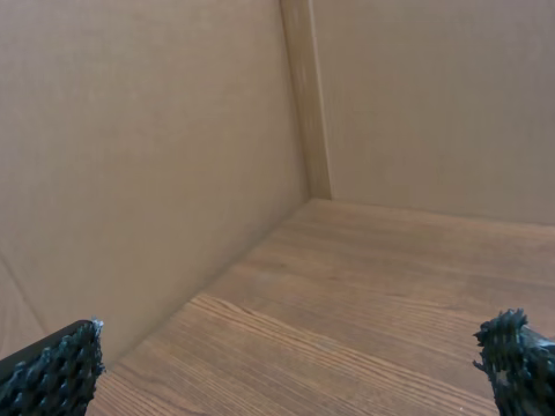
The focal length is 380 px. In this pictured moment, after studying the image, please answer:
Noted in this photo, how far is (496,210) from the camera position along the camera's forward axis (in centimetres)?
66.9

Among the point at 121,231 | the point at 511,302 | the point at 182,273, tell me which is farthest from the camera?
the point at 182,273

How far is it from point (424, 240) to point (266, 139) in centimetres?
37.9

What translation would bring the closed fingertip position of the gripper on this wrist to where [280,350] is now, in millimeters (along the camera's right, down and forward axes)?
(4, 160, 414)

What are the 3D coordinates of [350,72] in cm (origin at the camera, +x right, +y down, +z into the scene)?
(14.3, -26.4, 72.7)

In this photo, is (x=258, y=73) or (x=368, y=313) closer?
(x=368, y=313)

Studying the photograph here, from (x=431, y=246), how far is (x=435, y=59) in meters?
0.317

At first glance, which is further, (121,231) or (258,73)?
(258,73)

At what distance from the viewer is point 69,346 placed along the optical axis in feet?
0.269

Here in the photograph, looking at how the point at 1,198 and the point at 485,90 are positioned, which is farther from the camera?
the point at 485,90

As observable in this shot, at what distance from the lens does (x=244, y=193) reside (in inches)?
30.26

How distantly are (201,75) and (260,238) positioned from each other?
1.191 feet

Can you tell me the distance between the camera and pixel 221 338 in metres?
0.554

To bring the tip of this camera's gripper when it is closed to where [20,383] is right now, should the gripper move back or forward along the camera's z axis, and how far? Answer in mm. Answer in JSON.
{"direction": "back", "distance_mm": 28}

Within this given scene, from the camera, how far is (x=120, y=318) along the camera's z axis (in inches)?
22.52

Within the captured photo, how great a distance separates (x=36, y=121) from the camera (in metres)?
0.447

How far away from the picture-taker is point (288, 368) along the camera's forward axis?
47.9cm

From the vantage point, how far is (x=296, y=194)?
0.917 metres

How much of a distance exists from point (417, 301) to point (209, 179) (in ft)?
1.323

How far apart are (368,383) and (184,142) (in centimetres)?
45.3

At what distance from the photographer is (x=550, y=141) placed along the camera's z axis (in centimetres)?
57.4

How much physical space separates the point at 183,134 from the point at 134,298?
0.275 metres

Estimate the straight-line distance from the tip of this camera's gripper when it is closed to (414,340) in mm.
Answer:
438

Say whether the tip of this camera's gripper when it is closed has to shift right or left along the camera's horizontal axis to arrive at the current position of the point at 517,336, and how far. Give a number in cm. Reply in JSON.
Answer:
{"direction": "right", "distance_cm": 5.3}

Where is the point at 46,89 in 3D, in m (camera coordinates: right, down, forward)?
(-0.277, -0.143, 0.451)

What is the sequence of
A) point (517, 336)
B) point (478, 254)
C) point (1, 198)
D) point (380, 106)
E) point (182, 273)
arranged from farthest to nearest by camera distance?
point (380, 106) > point (182, 273) > point (478, 254) > point (1, 198) > point (517, 336)

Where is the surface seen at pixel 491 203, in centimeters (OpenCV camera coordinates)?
(38.6, -0.7, 66.8)
